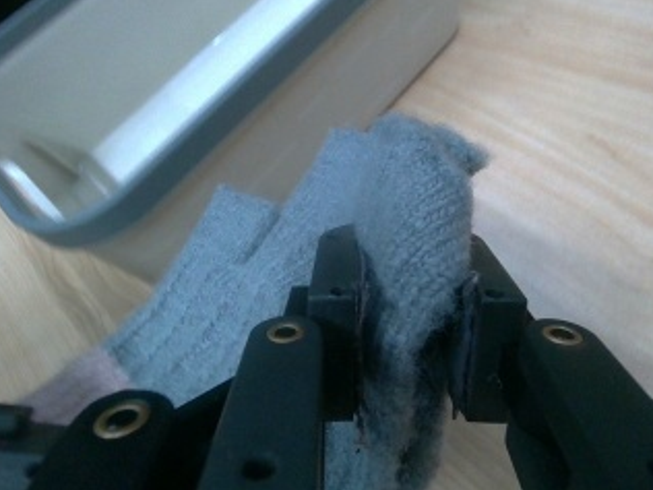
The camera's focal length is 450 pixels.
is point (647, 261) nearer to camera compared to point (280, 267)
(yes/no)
no

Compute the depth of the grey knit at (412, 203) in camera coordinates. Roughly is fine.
~0.09 meters

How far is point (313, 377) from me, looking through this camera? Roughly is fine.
~0.06 meters

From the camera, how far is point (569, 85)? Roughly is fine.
~0.23 meters

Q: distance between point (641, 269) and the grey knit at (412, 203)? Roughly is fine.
~0.14 meters

